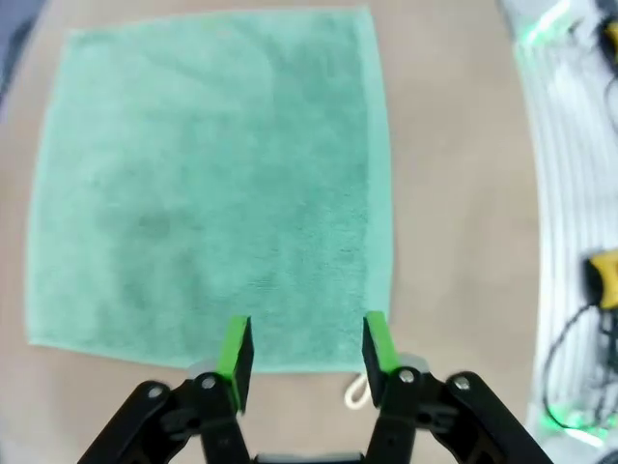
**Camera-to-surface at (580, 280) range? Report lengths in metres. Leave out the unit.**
0.424

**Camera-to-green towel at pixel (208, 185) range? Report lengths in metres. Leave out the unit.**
0.281

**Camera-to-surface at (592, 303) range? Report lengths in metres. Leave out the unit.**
0.411

